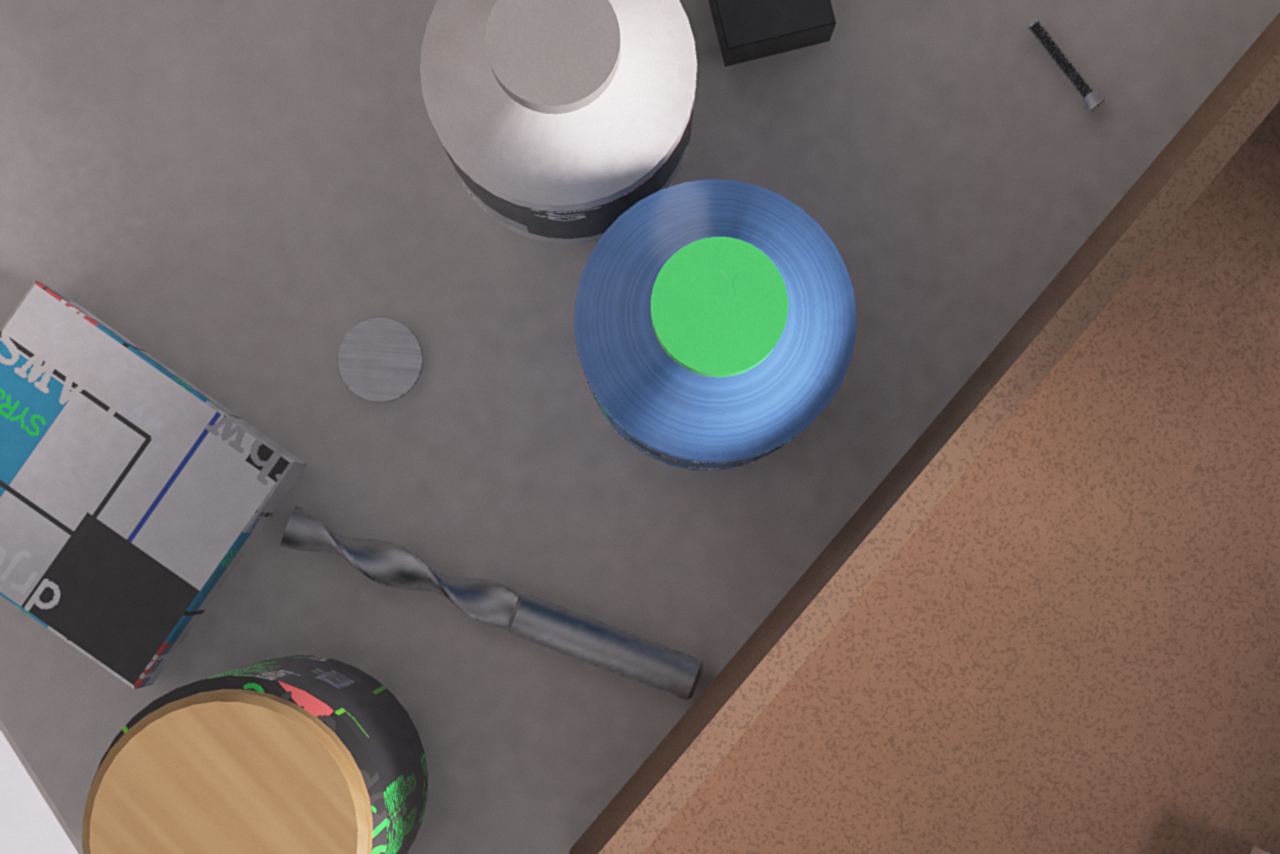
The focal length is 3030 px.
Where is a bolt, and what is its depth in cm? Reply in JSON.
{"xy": [1070, 72], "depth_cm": 80.0}
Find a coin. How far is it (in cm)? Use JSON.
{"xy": [380, 359], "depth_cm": 80.0}
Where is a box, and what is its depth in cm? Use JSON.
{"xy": [119, 488], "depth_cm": 77.1}
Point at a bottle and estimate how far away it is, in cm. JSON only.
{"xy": [560, 106], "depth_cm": 67.2}
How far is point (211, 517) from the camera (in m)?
0.77
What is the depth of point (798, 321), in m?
0.68
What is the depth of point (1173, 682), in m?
0.80
